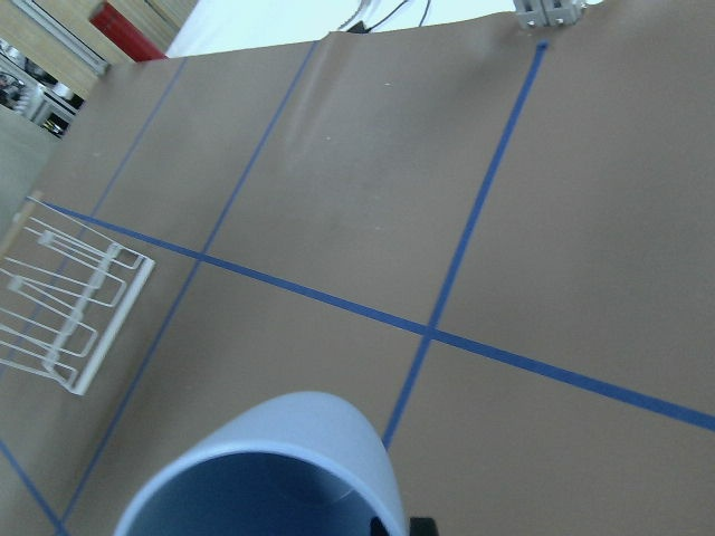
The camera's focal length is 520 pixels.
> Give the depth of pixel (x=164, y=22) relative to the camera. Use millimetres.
About 1810 millimetres.
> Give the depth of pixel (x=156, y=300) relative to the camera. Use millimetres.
About 763 millimetres.
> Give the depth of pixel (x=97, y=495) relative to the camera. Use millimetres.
About 647 millimetres.
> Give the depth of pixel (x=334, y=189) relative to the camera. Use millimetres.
About 656 millimetres.
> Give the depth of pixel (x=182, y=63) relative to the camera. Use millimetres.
About 1098 millimetres.
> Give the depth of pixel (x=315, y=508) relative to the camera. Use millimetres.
About 205 millimetres.
